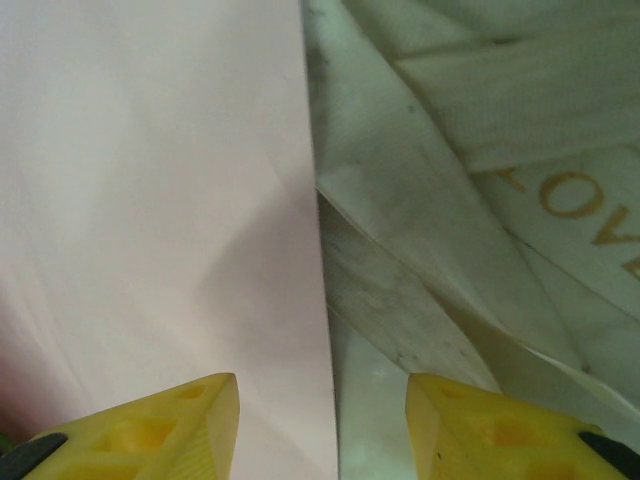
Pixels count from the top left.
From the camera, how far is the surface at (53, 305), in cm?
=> roughly 15.2 centimeters
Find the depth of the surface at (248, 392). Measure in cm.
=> roughly 12.9 centimeters
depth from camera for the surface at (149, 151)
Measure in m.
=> roughly 0.102 meters
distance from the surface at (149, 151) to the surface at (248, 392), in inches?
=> roughly 3.2 inches
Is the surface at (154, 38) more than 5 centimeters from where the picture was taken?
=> yes
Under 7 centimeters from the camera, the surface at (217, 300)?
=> no
